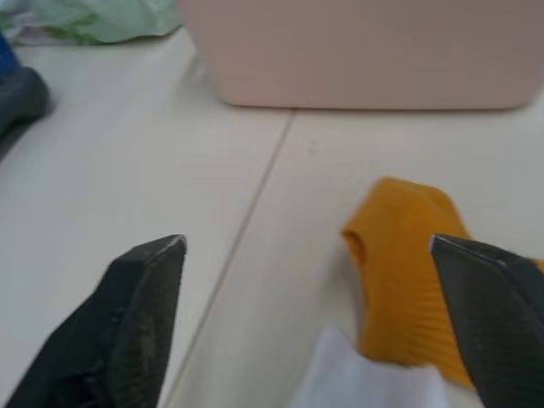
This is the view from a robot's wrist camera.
range to point (253, 389) (meters) = 0.173
more distant of point (79, 324) / point (167, 253) = point (167, 253)
camera range to point (196, 346) (meters) = 0.194
point (352, 311) range from camera (meters) = 0.185
lens-to-point (0, 84) distance (meters) = 0.350
point (477, 340) depth from viewpoint (meters) = 0.081
